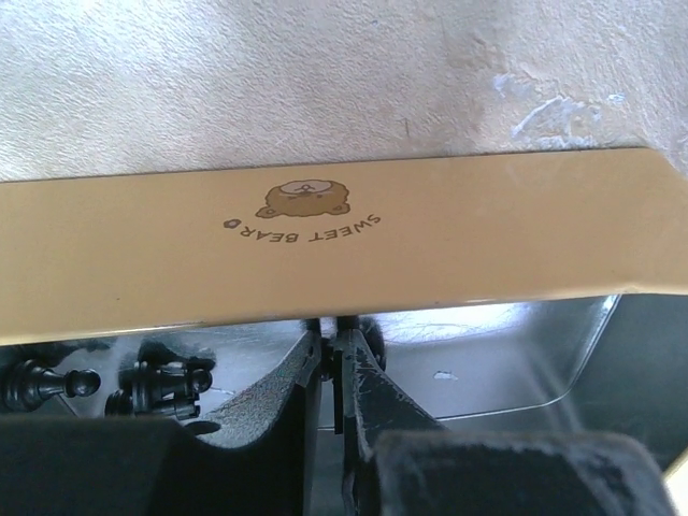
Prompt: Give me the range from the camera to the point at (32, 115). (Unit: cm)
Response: 10.1cm.

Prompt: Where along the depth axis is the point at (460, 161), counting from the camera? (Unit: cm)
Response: 10.9cm.

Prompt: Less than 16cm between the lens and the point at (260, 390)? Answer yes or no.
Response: Yes.

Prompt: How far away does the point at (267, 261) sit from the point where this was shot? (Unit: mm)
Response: 83mm.

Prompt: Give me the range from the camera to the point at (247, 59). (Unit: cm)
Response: 9.6cm.

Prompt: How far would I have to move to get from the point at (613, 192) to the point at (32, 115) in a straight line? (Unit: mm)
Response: 125mm.

